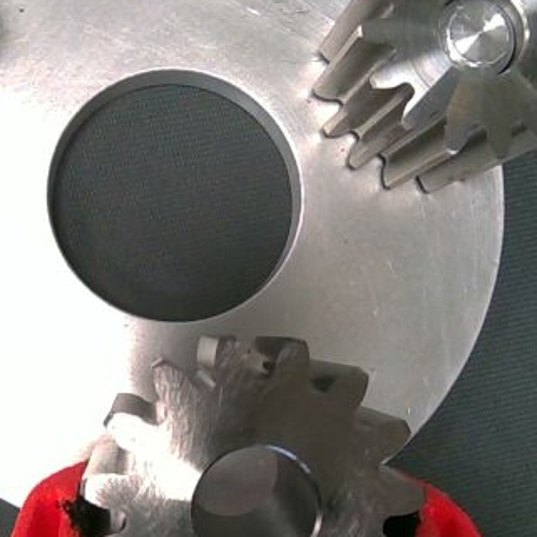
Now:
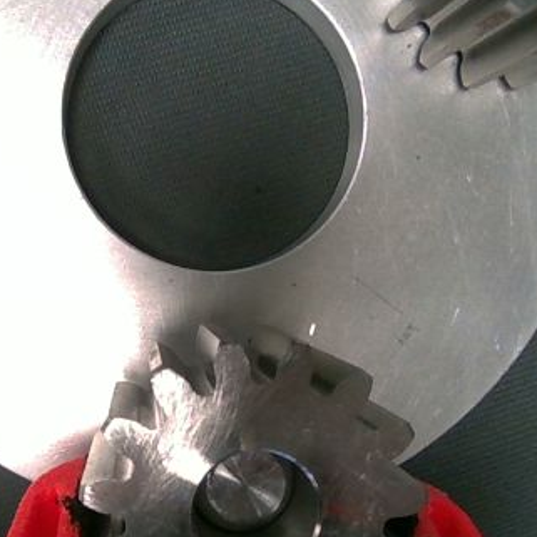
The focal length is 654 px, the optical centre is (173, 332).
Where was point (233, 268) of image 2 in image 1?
[183, 322]
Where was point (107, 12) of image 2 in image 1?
[94, 103]
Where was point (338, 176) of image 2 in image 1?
[280, 252]
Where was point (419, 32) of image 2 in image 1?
[350, 139]
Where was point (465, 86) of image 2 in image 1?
[387, 185]
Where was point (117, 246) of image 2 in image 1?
[84, 293]
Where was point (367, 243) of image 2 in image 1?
[299, 309]
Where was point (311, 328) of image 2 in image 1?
hidden
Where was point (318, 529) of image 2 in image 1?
moved
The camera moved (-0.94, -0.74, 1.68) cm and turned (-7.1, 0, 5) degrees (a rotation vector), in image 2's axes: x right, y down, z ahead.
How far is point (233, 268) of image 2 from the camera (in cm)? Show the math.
Same point in image 1: (183, 322)
Lens distortion: small
Without the rotation = (183, 322) rotated by (7.1, 0, -5) degrees = (179, 240)
Shift in x = 179 - 233 = -54 px
Pixels from centre = 179 - 173 = 6 px
Depth = (focal length × move right - pixels from centre × move ahead) / shift = (654 × (-0.94) - 6 × 1.68) / (-54) = (-614.76 - 10.08) / (-54) = -624.84 / (-54) = 11.6 cm
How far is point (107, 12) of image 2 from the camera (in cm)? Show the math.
Same point in image 1: (94, 103)
Lens distortion: small
Without the rotation = (94, 103) rotated by (7.1, 0, -5) degrees = (65, 16)
Shift in x = 65 - 107 = -42 px
Pixels from centre = 65 - 173 = -108 px
Depth = (focal length × move right - pixels from centre × move ahead) / shift = (654 × (-0.94) - (-108) × 1.68) / (-42) = (-614.76 - (-181.44)) / (-42) = -433.32 / (-42) = 10.3 cm
